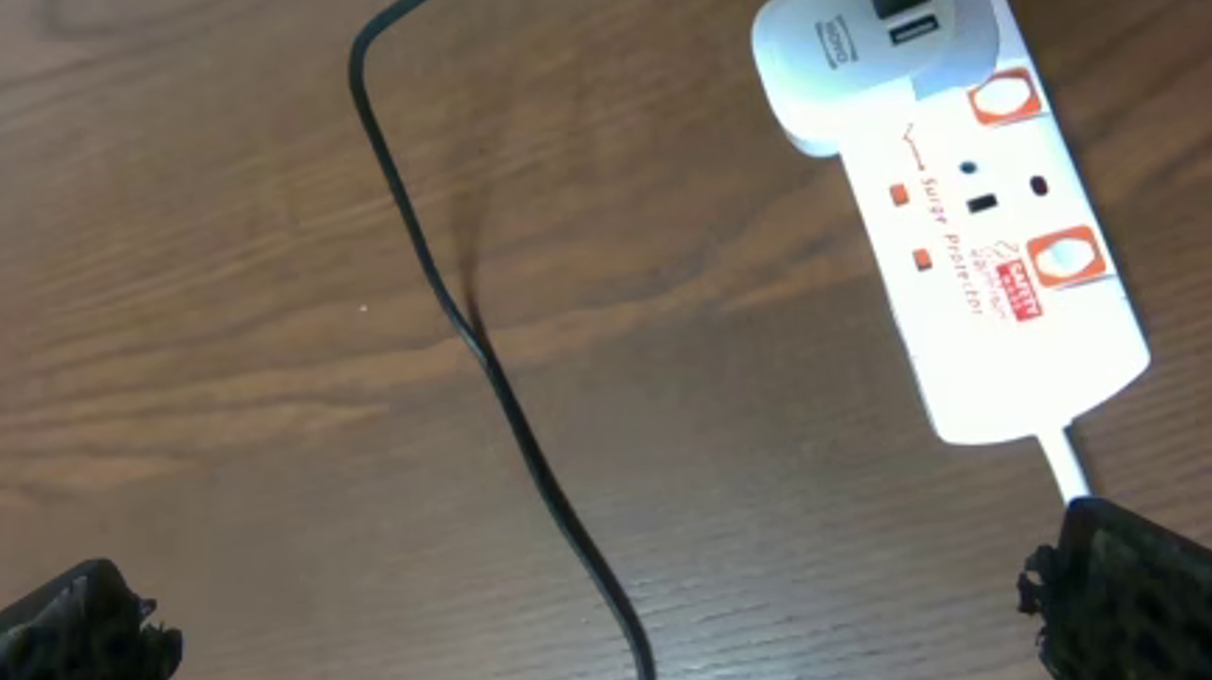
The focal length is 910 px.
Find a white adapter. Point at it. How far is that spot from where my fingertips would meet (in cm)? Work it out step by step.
Where the fingertips would meet: at (558, 605), depth: about 9.5 cm
White adapter: at (908, 93), depth: about 26.4 cm
Forward = object depth - fingertip depth = 26.4 - 9.5 = 16.9 cm
Right of the fingertips: about 10.2 cm
Down from the fingertips: about -8.7 cm
Straight-line distance = sqrt(forward^2 + right^2 + down^2) = sqrt(16.9^2 + 10.2^2 + (-8.7)^2) = 21.6 cm
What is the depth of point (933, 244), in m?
0.286
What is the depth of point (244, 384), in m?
0.396
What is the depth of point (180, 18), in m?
0.433
